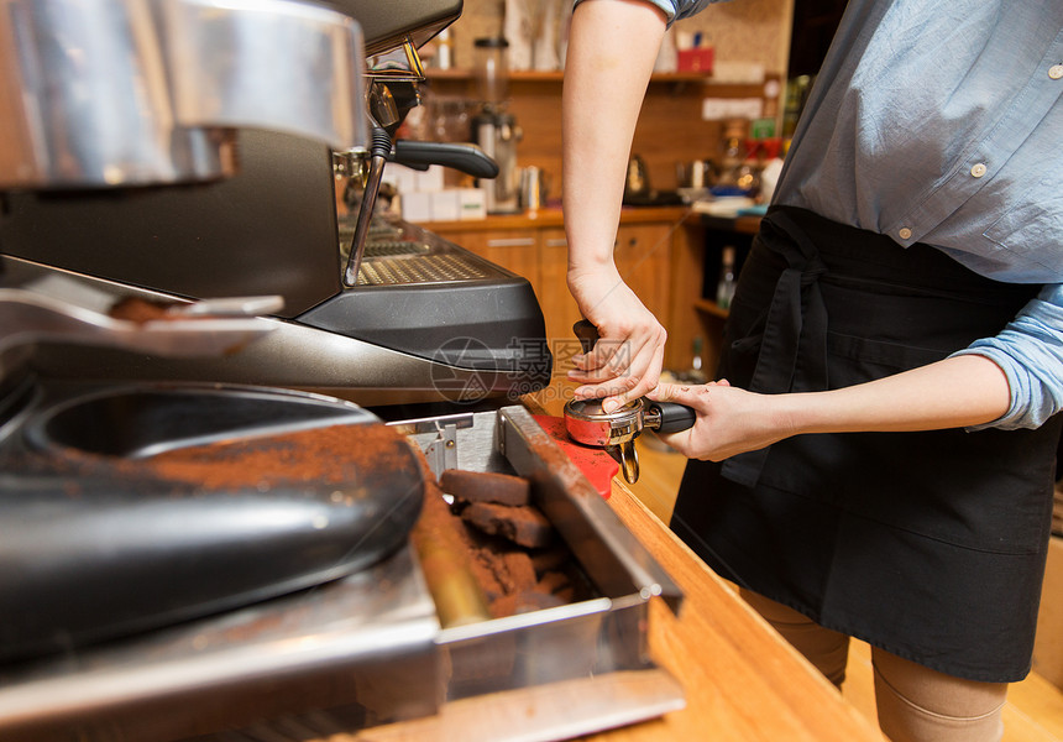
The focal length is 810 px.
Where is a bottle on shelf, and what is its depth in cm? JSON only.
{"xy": [726, 278], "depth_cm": 230.8}
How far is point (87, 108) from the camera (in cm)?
46.8
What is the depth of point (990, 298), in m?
0.948
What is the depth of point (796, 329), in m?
1.056
